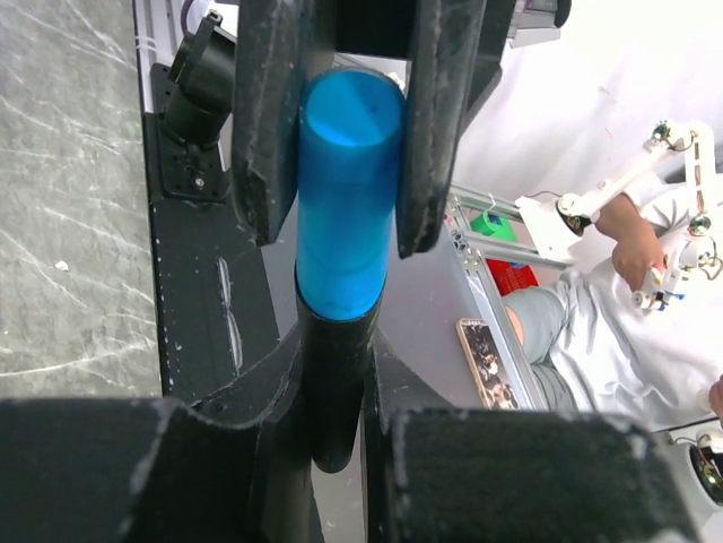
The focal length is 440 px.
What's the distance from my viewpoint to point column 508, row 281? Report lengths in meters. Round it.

~2.20 meters

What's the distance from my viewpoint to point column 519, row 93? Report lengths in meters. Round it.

~1.21 meters

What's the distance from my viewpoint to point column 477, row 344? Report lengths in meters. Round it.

~0.67 meters

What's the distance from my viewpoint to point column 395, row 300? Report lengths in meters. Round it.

~0.61 meters

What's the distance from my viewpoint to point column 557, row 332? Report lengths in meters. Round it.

~1.00 meters

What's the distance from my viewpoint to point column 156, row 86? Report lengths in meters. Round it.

~0.52 meters

